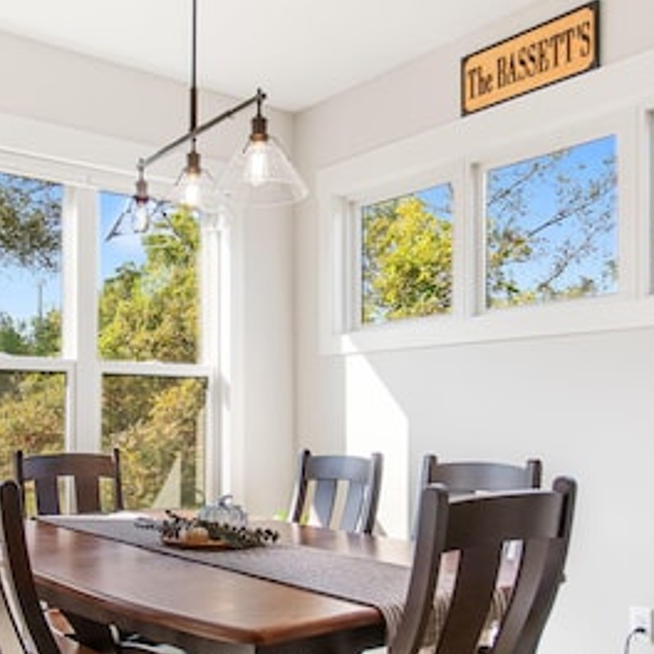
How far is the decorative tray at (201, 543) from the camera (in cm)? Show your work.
Edge pixels: (162, 544), (232, 546)
Actual span ≈ 18.5 cm
Span in the image = √((232 - 162)² + (546 - 544)²) = 70 px
Focal length ≈ 850 px
Distance from the camera = focal length × actual span / span in the image = 850 × 18.5 / 70 = 224.6 cm
